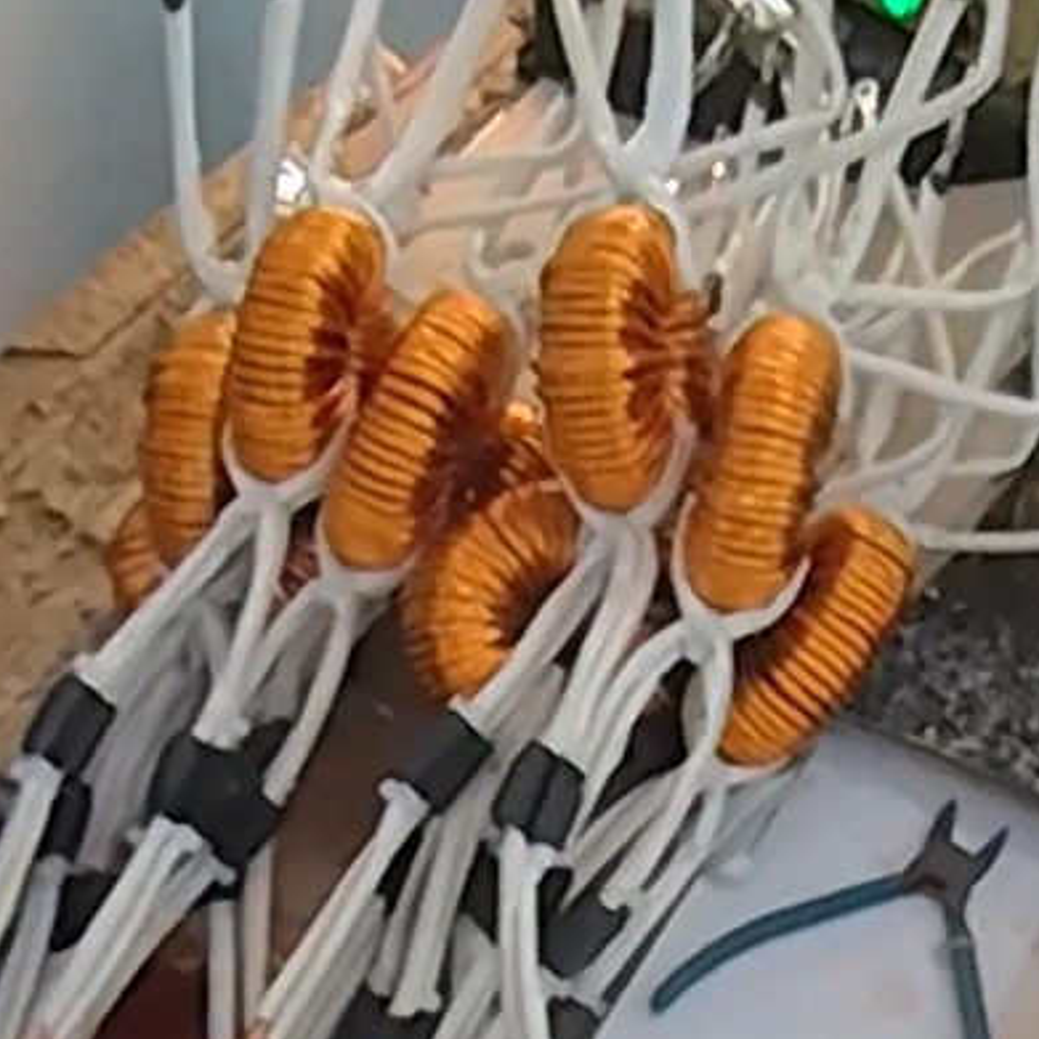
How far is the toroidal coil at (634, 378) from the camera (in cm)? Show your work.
Edge pixels: (622, 202), (622, 515)
True span ≈ 11.6 cm
Span in the image = 515 − 202 = 313 px
Focal length ≈ 1850 px
Distance = focal length × true span / span in the image = 1850 × 11.6 / 313 = 68.6 cm
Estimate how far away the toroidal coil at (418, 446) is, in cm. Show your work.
Edge pixels: (486, 300), (357, 573)
True span ≈ 11.7 cm
Span in the image = √((486 − 357)² + (573 − 300)²) = 302 px
Distance = focal length × true span / span in the image = 1850 × 11.7 / 302 = 71.7 cm
